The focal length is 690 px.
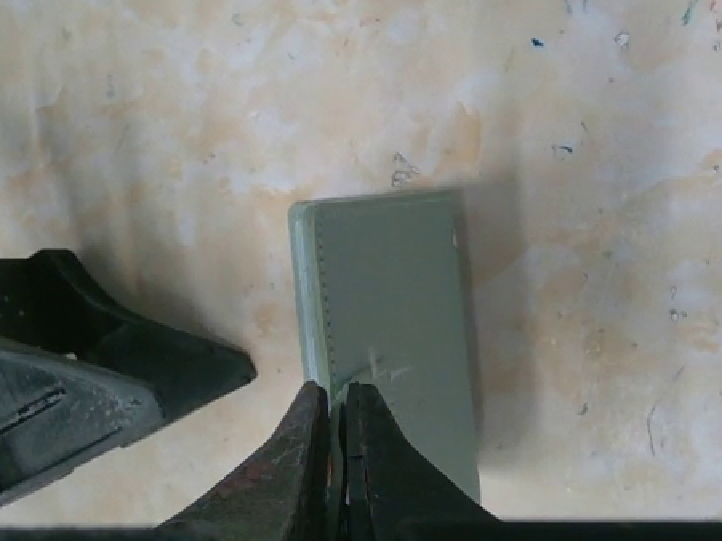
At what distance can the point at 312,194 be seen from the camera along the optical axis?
0.271 metres

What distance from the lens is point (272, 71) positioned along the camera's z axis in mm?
273

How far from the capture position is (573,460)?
0.232 metres

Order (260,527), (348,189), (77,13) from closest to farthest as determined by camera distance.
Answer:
(260,527)
(348,189)
(77,13)

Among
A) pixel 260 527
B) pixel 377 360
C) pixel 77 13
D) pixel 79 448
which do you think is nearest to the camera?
pixel 260 527

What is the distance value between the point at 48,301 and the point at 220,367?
0.090 metres

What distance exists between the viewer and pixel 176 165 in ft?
1.003

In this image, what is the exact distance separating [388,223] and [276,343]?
10.6 cm

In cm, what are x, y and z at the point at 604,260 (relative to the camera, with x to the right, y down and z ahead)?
(7.7, -0.3, 21.8)

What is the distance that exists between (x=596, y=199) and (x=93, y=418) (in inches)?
6.94

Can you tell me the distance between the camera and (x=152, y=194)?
0.316 metres

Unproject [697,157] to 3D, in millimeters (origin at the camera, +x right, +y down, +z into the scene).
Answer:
(98, -33, 201)

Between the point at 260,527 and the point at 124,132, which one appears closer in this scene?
the point at 260,527

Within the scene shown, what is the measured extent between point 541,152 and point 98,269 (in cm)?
22.5

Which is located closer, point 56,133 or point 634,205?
point 634,205

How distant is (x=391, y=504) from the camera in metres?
0.081

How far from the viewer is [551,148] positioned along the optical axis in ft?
0.729

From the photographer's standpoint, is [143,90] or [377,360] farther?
[143,90]

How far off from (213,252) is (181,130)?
0.054 meters

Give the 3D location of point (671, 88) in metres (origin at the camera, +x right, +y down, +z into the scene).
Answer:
(0.090, -0.053, 0.202)

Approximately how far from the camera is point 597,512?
0.230m

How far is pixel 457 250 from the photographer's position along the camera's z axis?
241 mm

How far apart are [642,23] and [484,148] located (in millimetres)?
60
